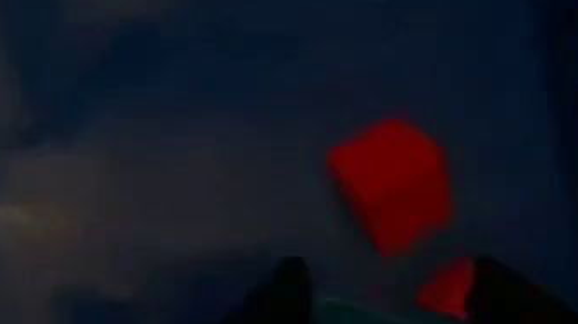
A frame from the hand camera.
**Question:** Compute the depth of the red block at 389,171 in camera coordinates. Measure in millimeters.
**Answer:** roughly 183 millimetres

**Question:** Grasp planning: width of the red block at 389,171 (millimeters)?
**Answer:** roughly 33 millimetres

